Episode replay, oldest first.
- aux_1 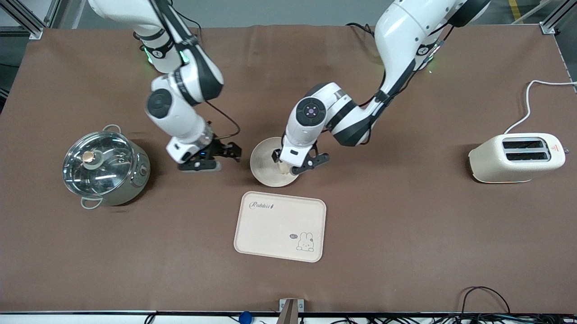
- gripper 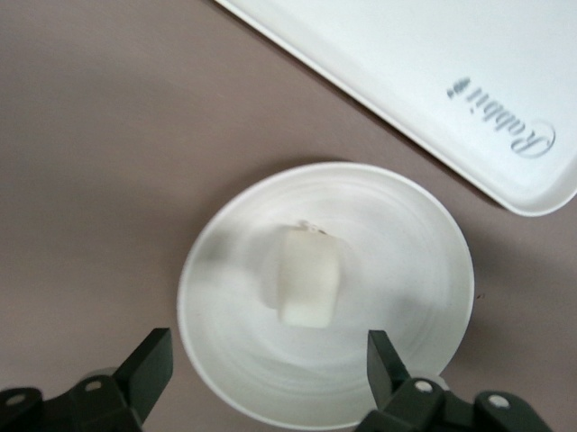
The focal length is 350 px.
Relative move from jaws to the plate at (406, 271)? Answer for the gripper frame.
9.4 cm to the right, 1.6 cm up and 9.3 cm forward to reach the plate at (406, 271).
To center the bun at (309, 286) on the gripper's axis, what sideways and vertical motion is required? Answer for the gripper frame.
Jog 2.2 cm to the right and 1.2 cm up.
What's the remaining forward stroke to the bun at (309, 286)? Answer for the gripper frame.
Approximately 6.7 cm.
